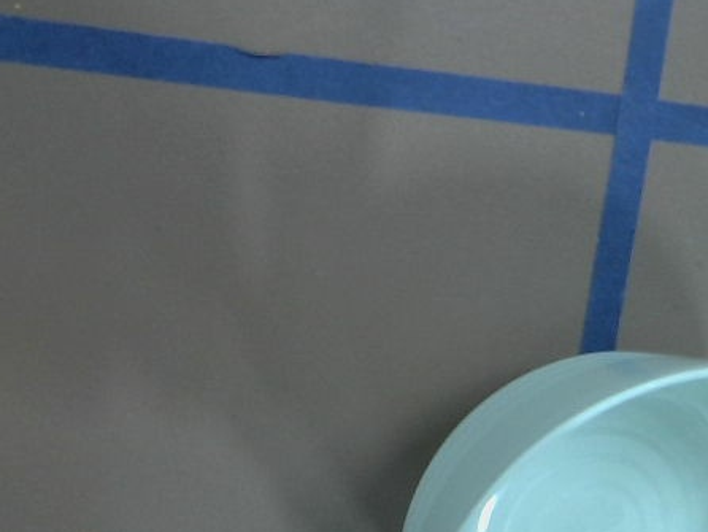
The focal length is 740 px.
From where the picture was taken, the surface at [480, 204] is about 18.0 centimetres away.
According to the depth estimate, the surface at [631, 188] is 18.4 centimetres from the camera.
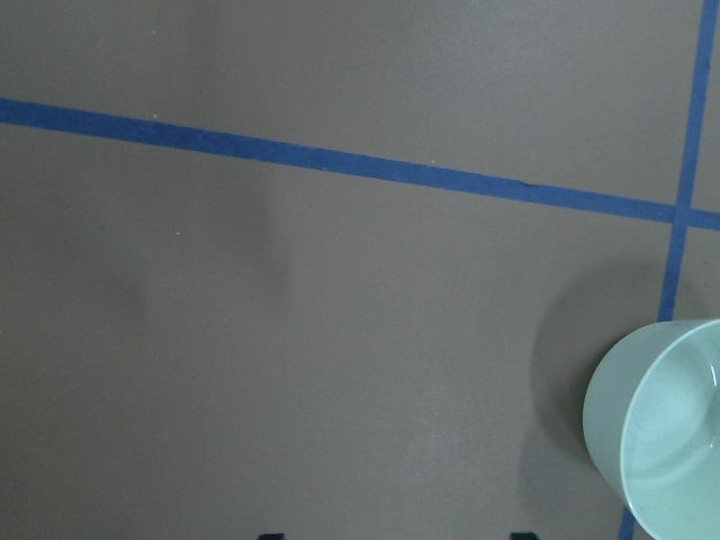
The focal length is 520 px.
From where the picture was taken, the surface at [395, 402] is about 26.2 centimetres away.
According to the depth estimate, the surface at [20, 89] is 21.2 centimetres from the camera.
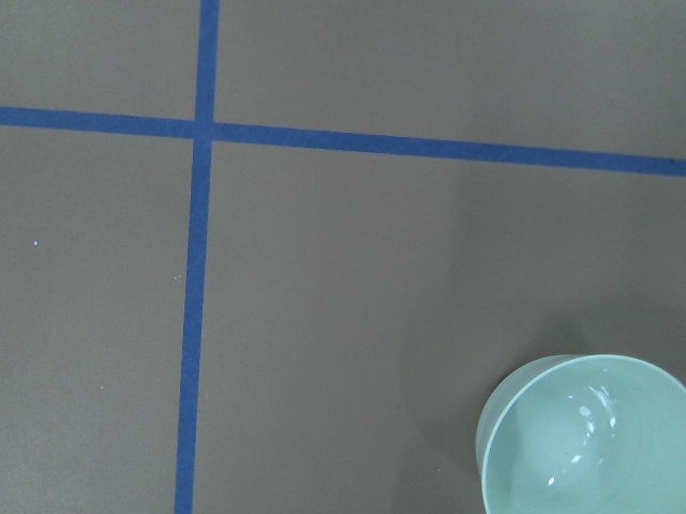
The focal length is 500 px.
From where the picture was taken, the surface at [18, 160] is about 26.9 centimetres away.
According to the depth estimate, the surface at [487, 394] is 29.1 centimetres from the camera.
